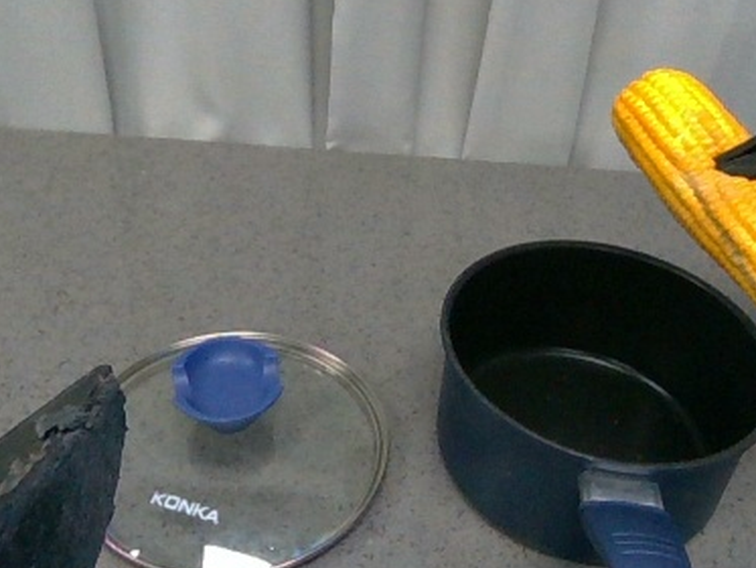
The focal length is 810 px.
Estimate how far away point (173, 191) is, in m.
0.664
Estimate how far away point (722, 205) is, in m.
0.352
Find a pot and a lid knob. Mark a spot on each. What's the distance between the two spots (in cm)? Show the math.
Pot: at (609, 392), depth: about 48.9 cm
Lid knob: at (230, 376), depth: about 42.1 cm
Gap in the image plane: about 21.8 cm
Depth gap = 48.9 - 42.1 = 6.8 cm
Distance = sqrt(gap in the image plane^2 + depth gap^2) = sqrt(21.8^2 + 6.8^2) = 22.8 cm
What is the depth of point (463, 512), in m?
0.417
